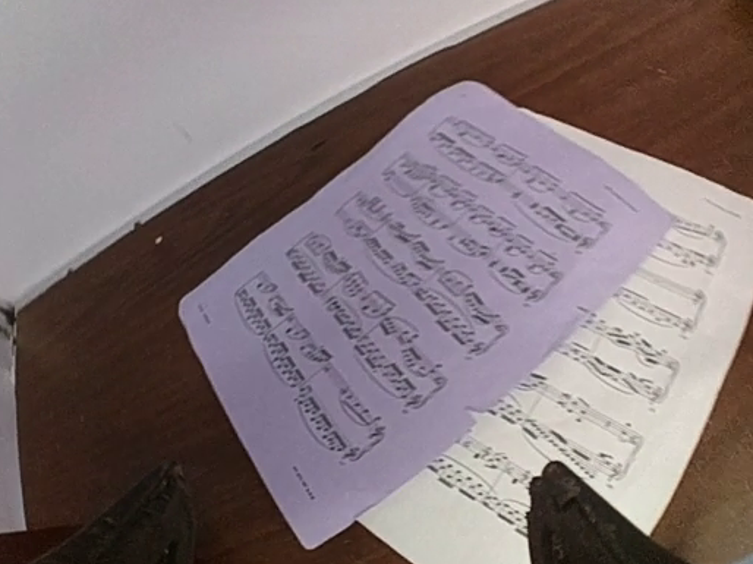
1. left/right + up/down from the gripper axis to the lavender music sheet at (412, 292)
To center the lavender music sheet at (412, 292) on the tool axis, the gripper moves 32 millimeters to the right and 71 millimeters down.
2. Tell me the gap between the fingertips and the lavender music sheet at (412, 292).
Around 219 millimeters to the lavender music sheet at (412, 292).
